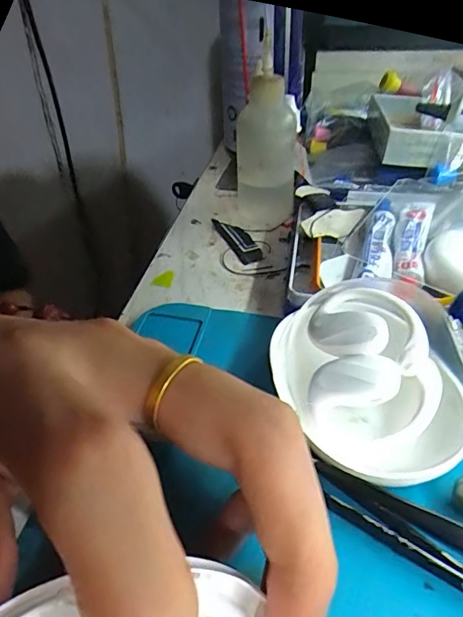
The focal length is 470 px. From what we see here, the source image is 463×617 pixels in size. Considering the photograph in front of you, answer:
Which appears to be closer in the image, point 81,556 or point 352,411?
point 81,556

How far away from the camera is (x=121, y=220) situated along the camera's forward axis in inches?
28.73

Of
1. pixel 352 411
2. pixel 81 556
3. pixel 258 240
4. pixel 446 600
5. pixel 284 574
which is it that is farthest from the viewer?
pixel 258 240

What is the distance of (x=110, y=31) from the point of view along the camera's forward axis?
1.830 feet

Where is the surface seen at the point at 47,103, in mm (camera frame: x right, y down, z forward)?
(-253, -282, 645)

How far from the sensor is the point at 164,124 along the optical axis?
0.587 metres

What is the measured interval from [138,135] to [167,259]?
1.377ft

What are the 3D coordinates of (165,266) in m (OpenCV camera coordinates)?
(-0.038, -0.024, 0.271)

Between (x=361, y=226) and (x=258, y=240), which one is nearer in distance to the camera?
(x=361, y=226)

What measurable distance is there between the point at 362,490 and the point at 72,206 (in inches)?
27.29

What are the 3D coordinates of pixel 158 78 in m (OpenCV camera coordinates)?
(-0.086, -0.269, 0.548)

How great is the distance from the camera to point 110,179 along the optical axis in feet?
2.280

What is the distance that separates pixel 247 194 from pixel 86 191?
1.565 feet

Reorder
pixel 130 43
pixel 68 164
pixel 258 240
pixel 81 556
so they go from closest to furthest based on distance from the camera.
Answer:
pixel 81 556 < pixel 258 240 < pixel 130 43 < pixel 68 164

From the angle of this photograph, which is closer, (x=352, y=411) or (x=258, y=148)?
(x=352, y=411)

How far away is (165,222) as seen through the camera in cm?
70.0

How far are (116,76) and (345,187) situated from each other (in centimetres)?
43.4

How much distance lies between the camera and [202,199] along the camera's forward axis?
1.119 ft

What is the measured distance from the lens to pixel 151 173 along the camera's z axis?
65.7cm

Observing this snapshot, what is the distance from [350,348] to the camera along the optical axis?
0.591ft

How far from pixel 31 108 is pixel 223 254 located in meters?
0.528

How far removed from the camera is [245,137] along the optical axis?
281 millimetres

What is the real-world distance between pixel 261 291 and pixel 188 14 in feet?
1.140
